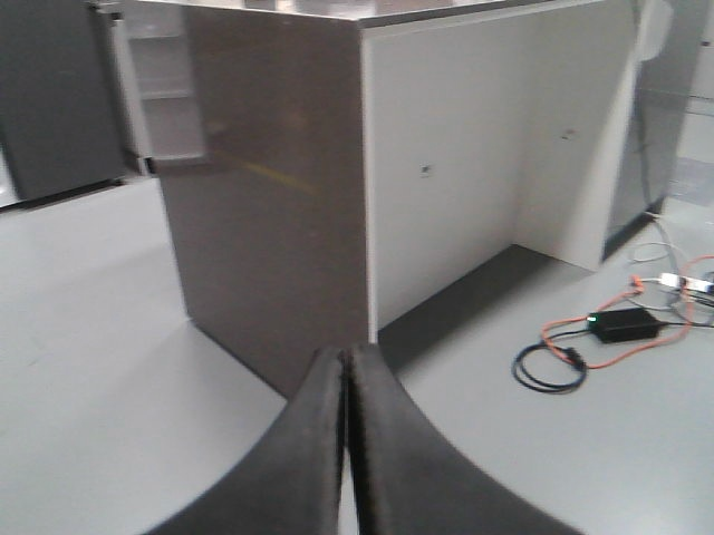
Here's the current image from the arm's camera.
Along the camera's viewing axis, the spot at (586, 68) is 169.7 centimeters out.
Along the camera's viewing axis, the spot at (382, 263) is 152.9 centimeters out.
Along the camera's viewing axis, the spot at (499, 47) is 159.6 centimeters out.
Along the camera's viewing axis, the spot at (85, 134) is 253.8 centimeters out.
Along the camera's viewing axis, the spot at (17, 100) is 231.0 centimeters out.
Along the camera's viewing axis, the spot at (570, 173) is 185.6 centimeters out.
